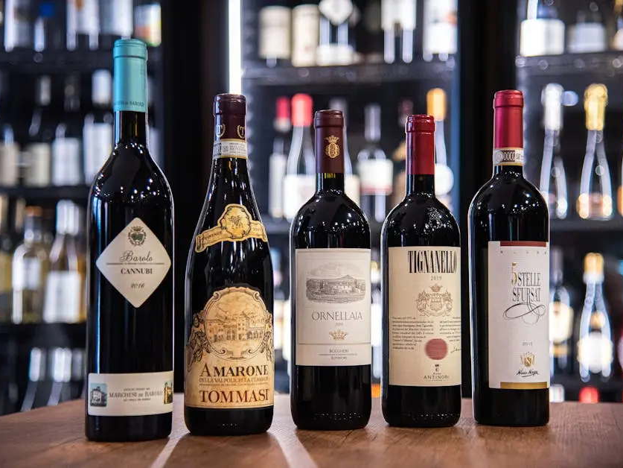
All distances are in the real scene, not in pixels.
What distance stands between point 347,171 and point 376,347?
481 mm

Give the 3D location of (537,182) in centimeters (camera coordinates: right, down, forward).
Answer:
(57, -13, 214)

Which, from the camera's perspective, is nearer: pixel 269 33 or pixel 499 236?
pixel 499 236

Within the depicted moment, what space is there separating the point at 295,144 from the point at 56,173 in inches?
25.2

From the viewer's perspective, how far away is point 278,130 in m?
2.33

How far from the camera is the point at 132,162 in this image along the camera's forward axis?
780 millimetres

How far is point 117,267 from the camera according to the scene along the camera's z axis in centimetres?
75

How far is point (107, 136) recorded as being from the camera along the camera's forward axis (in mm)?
2298

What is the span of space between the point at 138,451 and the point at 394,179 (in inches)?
65.9

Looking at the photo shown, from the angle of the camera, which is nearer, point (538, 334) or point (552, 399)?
point (538, 334)

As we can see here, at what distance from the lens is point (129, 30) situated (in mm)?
2258

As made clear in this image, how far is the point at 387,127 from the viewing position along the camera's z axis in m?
2.35

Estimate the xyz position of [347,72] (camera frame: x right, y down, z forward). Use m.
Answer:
(0.09, -0.39, 2.07)

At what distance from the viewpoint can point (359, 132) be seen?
92.8 inches

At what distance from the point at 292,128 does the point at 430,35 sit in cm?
44

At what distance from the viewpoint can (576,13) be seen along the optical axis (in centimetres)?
222

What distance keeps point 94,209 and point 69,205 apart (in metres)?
1.65

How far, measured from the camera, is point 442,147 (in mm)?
2262

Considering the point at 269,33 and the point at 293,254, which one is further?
the point at 269,33

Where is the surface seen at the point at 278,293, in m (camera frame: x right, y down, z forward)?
(-0.09, 0.16, 2.36)

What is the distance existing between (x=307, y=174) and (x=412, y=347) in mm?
1475
